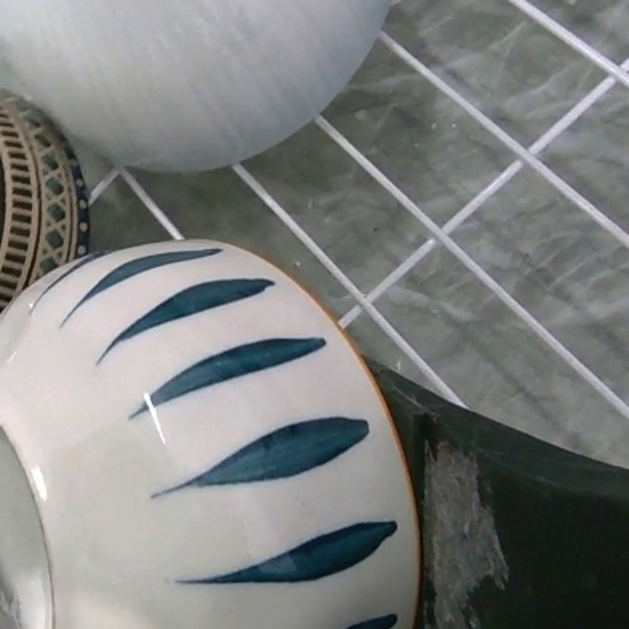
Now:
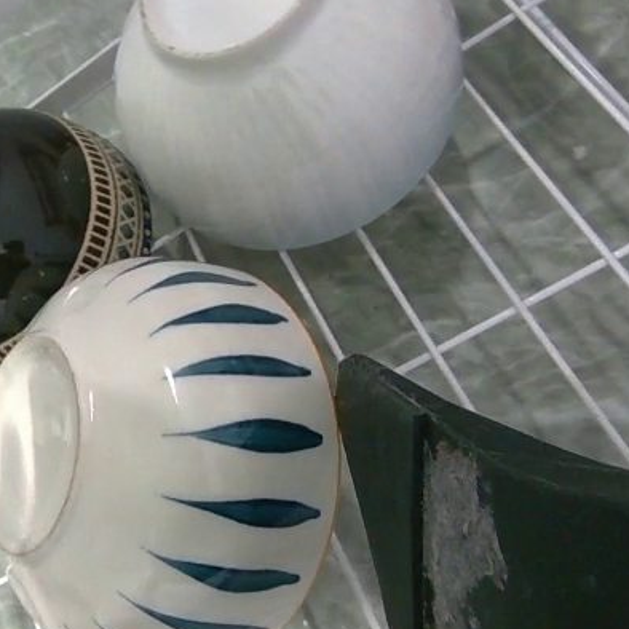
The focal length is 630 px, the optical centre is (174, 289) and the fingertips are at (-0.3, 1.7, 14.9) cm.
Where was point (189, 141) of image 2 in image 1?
[93, 53]
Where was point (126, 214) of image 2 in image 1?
[49, 166]
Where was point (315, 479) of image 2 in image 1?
[375, 483]
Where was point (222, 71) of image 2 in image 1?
out of view
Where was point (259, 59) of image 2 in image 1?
out of view
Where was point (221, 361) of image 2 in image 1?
[208, 365]
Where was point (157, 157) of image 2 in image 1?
[62, 85]
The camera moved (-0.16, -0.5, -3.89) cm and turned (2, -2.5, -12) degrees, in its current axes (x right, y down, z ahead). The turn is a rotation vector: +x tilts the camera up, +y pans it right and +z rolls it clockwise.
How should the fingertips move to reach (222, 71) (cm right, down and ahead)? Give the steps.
Same point in image 1: out of view, so can't triangulate
Depth by eye ≈ 17.1 cm
Right of the camera = (x - centre x) · depth / focal length = (222 - 174) · 17.1 / 630 = 1.3 cm
Down from the camera = (y - centre y) · depth / focal length = (71 - 289) · 17.1 / 630 = -5.9 cm
From the fingertips = (right, down, depth) - fingertips = (1.3, -5.9, 17.1) - (-0.3, 1.7, 14.9) = (1.6, -7.6, 2.2) cm
Would closing now pinch that exact spot? no
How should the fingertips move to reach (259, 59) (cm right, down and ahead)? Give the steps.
Same point in image 1: out of view, so can't triangulate
Depth by eye ≈ 16.6 cm
Right of the camera = (x - centre x) · depth / focal length = (259 - 174) · 16.6 / 630 = 2.2 cm
Down from the camera = (y - centre y) · depth / focal length = (59 - 289) · 16.6 / 630 = -6.1 cm
From the fingertips = (right, down, depth) - fingertips = (2.2, -6.1, 16.6) - (-0.3, 1.7, 14.9) = (2.5, -7.8, 1.7) cm
Would closing now pinch that exact spot? no
